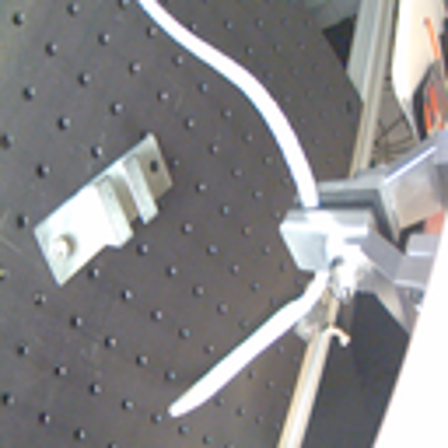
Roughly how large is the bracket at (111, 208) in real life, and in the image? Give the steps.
Actual size ≈ 8.8 cm
Edges: (46, 261), (163, 167)
Apparent size = √((163 − 46)² + (261 − 167)²) = 150 px
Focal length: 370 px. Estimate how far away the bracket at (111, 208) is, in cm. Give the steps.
Distance from the camera = focal length × actual size / apparent size = 370 × 8.8 / 150 = 21.7 cm
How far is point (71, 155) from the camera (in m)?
0.208
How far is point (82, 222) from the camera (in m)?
0.210
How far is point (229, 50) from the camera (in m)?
0.280
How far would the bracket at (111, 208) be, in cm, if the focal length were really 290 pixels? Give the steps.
Distance from the camera = focal length × actual size / apparent size = 290 × 8.8 / 150 = 17.0 cm
